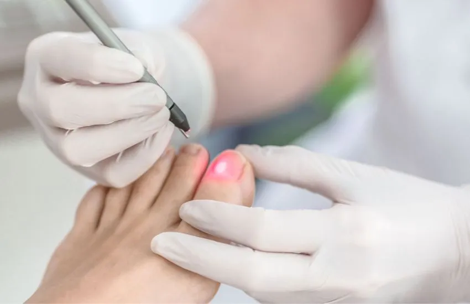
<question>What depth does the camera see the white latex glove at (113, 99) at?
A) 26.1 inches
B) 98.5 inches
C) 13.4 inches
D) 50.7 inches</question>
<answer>C)</answer>
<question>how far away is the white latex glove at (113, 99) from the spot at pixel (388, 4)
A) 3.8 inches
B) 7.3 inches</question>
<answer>B)</answer>
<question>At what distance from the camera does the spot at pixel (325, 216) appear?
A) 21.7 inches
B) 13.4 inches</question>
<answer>B)</answer>
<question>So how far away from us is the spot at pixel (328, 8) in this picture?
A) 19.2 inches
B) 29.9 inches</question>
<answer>A)</answer>
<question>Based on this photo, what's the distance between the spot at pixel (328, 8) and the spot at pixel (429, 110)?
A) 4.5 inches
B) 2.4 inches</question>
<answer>A)</answer>
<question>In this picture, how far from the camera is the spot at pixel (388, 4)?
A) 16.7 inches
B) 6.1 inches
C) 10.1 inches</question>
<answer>A)</answer>
